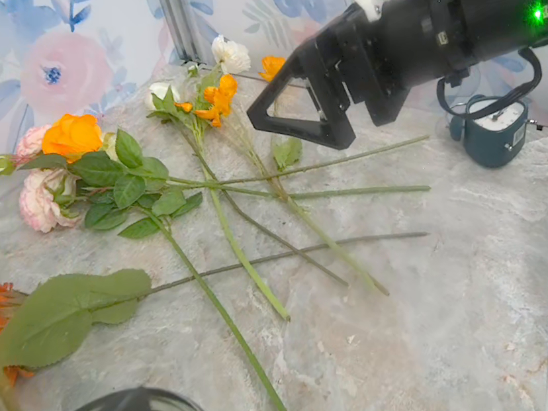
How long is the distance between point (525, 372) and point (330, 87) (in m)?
0.311

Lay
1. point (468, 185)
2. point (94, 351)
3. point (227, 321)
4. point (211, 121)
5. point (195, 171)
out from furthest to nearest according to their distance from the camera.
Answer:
point (211, 121) → point (195, 171) → point (468, 185) → point (94, 351) → point (227, 321)

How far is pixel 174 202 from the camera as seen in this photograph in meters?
0.605

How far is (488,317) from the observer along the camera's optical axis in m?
0.427

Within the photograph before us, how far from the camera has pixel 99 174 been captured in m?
0.619

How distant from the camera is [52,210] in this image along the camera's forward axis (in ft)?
1.989

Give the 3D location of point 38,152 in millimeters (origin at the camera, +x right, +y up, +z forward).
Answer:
(-295, 69, 640)

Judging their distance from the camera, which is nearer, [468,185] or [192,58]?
[468,185]

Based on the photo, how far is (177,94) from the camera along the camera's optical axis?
77.5cm

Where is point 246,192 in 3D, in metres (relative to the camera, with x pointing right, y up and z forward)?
(-0.031, 0.018, 0.601)

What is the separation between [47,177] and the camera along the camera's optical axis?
61.4cm

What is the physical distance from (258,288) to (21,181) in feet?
1.338

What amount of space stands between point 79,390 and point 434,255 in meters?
0.369

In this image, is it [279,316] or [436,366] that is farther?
[279,316]

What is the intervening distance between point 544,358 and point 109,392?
15.94 inches

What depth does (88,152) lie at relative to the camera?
0.614 m

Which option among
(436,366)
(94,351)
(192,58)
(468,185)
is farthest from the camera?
(192,58)

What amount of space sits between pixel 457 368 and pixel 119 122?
610mm

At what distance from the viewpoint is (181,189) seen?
61.7 cm

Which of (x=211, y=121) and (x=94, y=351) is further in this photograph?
(x=211, y=121)

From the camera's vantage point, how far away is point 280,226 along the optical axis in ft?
1.828

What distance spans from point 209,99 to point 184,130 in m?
0.059

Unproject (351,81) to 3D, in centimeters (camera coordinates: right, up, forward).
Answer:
(4.7, 7.1, 26.3)
